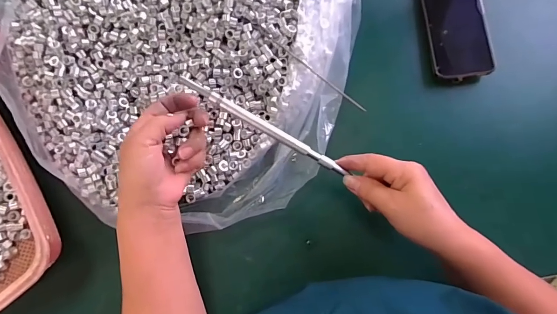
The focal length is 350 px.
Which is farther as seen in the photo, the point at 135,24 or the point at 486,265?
the point at 135,24

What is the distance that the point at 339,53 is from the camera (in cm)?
42.5

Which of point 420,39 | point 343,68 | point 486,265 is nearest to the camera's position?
point 486,265

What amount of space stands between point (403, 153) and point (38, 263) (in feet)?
1.443

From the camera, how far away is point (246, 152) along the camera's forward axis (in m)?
0.443

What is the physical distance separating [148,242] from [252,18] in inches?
11.16

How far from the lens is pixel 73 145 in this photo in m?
0.429

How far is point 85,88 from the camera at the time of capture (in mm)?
438

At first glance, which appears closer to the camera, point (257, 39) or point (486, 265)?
point (486, 265)

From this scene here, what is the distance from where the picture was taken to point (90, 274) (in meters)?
0.443

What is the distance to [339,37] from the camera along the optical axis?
422 millimetres

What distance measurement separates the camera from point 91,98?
435 millimetres

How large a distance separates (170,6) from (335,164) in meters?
0.284

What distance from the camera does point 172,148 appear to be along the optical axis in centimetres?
38.3

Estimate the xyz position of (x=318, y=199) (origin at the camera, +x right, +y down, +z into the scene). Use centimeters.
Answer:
(5.2, 5.5, 45.2)

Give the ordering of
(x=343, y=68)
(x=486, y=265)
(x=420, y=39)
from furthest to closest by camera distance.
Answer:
(x=420, y=39) > (x=343, y=68) > (x=486, y=265)

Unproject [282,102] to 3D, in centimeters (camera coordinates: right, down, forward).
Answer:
(0.5, -6.6, 42.6)

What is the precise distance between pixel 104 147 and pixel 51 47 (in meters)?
0.134

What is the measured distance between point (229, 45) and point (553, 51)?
1.428 feet

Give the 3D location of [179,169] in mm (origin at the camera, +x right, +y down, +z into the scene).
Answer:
(-108, 13, 382)

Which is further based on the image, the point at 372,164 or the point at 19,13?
the point at 19,13

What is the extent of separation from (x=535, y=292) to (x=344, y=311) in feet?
0.658

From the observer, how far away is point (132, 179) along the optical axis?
33.9cm
